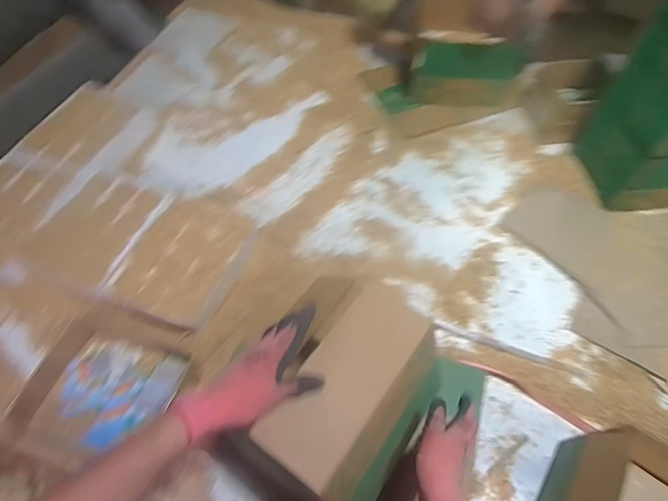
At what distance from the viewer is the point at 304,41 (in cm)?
127.4

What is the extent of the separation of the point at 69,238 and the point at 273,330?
517 millimetres

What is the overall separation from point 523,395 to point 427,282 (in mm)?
261

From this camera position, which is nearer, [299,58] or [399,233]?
[399,233]

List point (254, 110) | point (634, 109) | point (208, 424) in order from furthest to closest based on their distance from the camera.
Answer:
point (254, 110), point (634, 109), point (208, 424)

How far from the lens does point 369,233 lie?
914 mm

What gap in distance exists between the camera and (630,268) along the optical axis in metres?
0.878

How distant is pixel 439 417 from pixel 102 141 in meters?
0.884

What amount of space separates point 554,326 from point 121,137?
100.3 centimetres

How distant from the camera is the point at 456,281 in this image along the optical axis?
0.853 m

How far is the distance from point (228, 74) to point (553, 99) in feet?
2.932

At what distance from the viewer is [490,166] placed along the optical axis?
1.022 meters

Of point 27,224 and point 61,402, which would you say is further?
point 27,224

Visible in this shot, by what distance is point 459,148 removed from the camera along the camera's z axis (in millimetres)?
1047

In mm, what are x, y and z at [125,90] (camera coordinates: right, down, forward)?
(-518, -398, 1063)

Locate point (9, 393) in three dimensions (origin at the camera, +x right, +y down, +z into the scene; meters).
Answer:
(-0.535, 0.236, 0.707)

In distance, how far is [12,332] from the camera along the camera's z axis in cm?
76.7

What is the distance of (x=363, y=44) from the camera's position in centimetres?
126.2

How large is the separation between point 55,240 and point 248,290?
37.5cm

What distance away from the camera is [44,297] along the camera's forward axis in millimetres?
793

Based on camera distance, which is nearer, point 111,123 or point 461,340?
point 461,340

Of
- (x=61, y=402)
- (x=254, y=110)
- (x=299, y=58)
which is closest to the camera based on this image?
(x=61, y=402)

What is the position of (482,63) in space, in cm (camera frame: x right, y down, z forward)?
(35.8, -45.0, 102.0)
